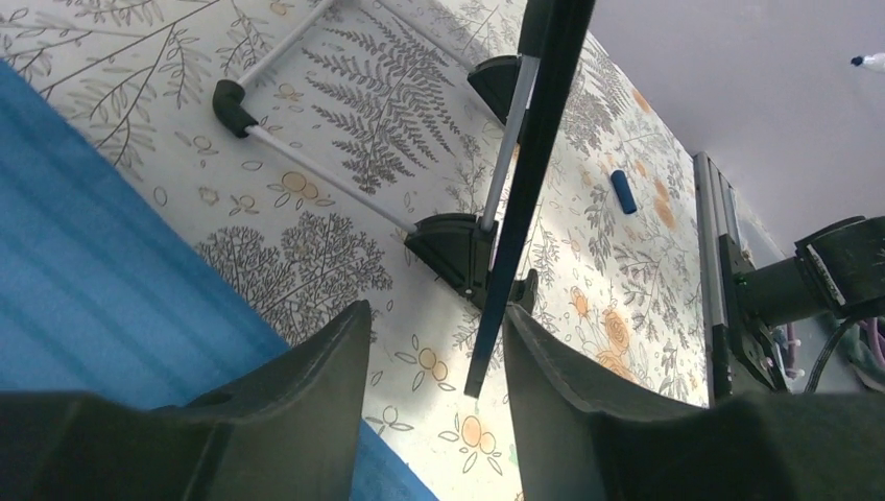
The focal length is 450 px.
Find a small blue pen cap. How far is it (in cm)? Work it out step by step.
Location: (619, 177)
Edges: (615, 170), (631, 213)
Size in the image = sqrt((631 - 615)^2 + (213 - 170)^2) = 46 px
True size: about 4.4 cm
Depth = focal length * true size / size in the image = 450 * 4.4 / 46 = 43.0 cm
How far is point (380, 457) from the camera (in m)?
0.150
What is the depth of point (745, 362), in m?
0.416
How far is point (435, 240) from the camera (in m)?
0.204
